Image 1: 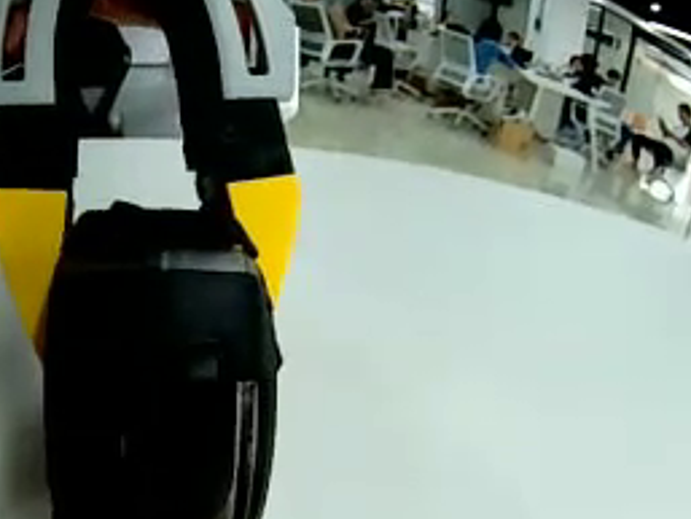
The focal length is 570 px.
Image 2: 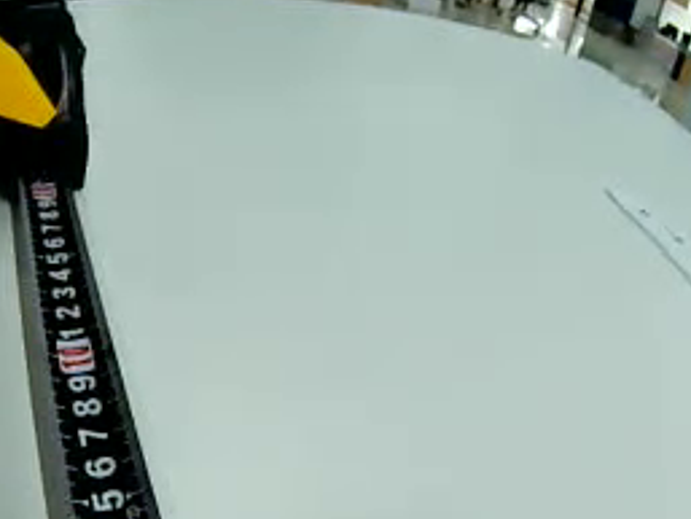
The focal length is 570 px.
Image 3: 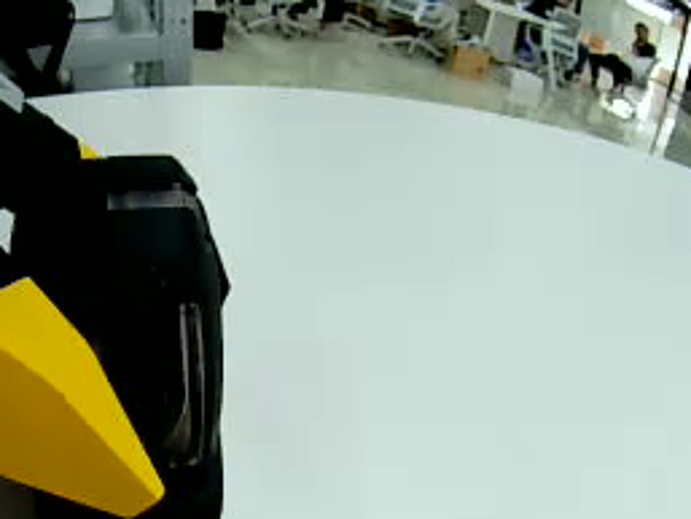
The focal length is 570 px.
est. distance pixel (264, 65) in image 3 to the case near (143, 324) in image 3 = 364.5 cm
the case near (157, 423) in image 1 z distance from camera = 9.4 cm
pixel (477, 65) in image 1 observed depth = 473.4 cm
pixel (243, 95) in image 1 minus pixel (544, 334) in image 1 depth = -14.6 cm
